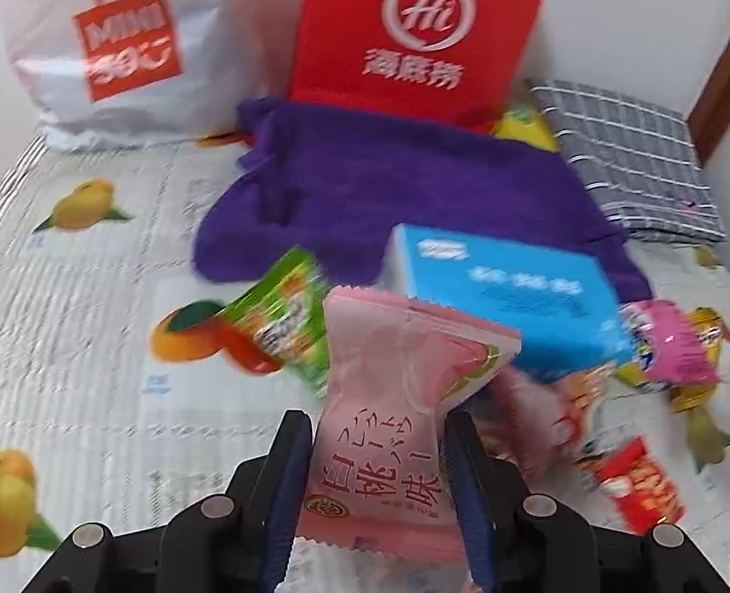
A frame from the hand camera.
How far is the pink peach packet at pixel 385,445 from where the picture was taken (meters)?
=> Approximately 0.107 m.
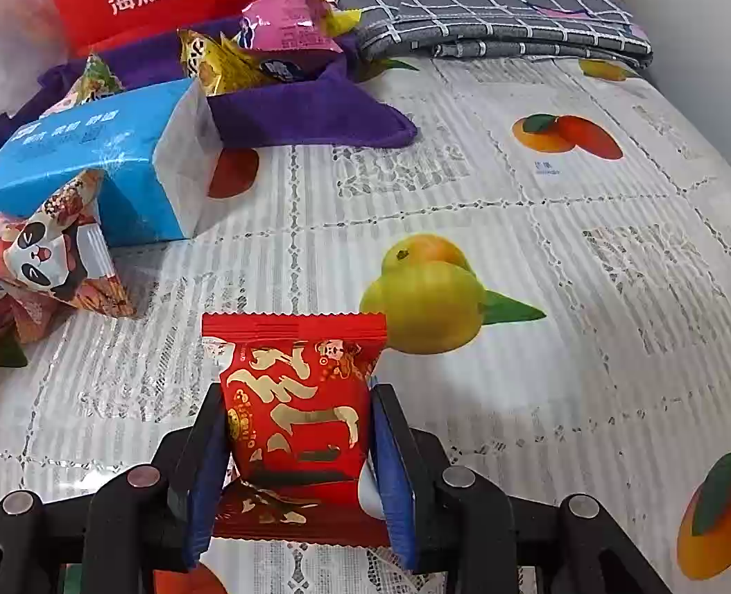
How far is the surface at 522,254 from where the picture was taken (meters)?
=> Approximately 0.191 m.
